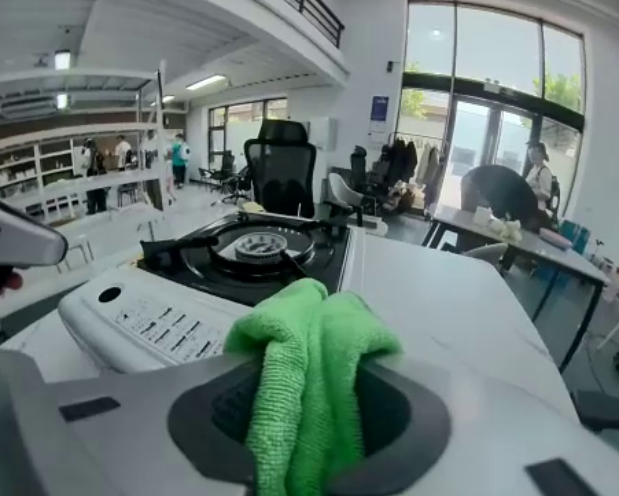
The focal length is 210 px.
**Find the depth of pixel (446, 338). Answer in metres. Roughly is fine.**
approx. 0.2 meters

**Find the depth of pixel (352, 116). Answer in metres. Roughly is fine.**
approx. 3.4 meters

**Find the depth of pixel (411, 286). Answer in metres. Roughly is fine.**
approx. 0.3 meters

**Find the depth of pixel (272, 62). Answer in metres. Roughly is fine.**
approx. 3.0 meters

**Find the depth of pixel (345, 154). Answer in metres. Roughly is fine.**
approx. 3.7 meters

